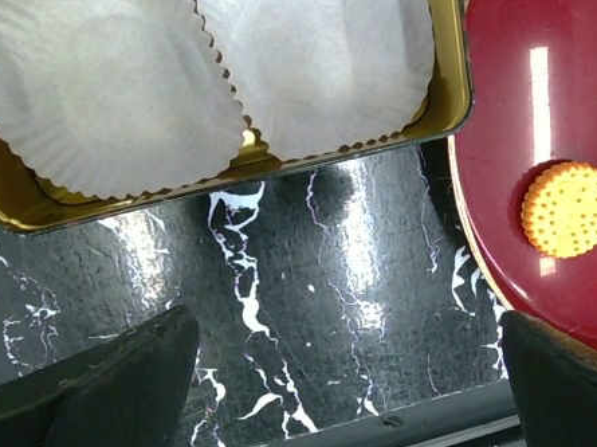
Input: In the camera image, does the paper cup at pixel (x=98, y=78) fail to be on the gripper's left?
Output: No
Input: Measuring x from the photo's centre, increasing to the right, is the paper cup's horizontal error negative or positive?
Output: Negative
Input: Is the gold tin at pixel (x=18, y=199) closer to the left or right edge of the photo?
Output: Left
